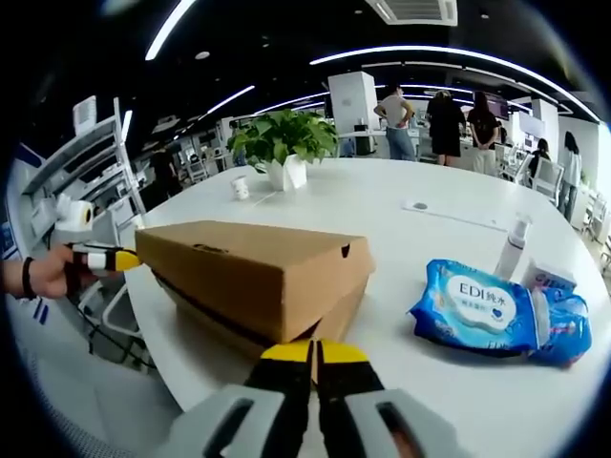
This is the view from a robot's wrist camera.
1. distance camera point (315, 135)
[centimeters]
58.0 centimeters or so.
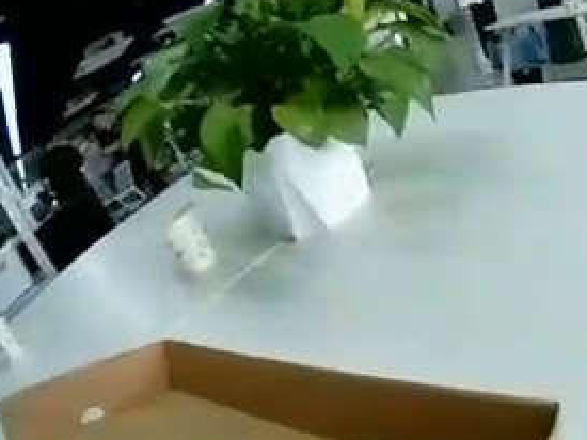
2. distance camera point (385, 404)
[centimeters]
19.6 centimeters or so.
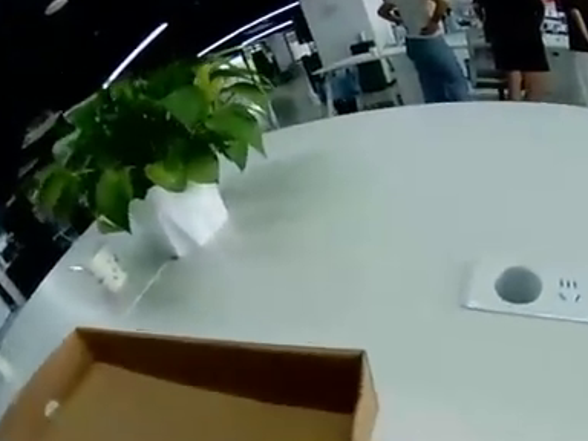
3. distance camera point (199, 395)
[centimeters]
17.8 centimeters or so.
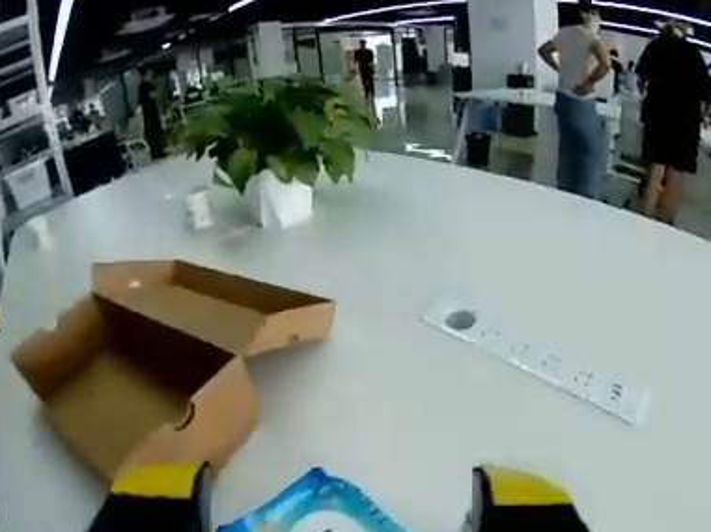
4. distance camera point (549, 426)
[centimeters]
32.3 centimeters or so.
